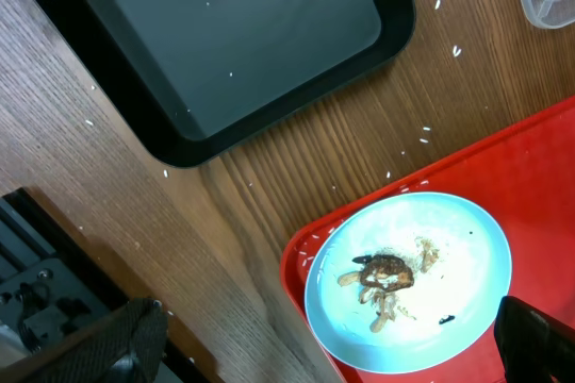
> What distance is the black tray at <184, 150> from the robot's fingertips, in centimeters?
About 19.0 cm
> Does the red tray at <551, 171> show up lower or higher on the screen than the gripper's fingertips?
Higher
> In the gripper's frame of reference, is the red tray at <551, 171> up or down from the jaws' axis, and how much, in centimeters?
4.5 cm down
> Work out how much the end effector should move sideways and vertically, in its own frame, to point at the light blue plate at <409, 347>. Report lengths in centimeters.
7.6 cm right, 21.2 cm down
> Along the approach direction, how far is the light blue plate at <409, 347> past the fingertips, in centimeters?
About 16.5 cm
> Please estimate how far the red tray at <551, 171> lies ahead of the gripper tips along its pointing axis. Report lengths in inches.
About 8.3 in
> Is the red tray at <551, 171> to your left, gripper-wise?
Nope
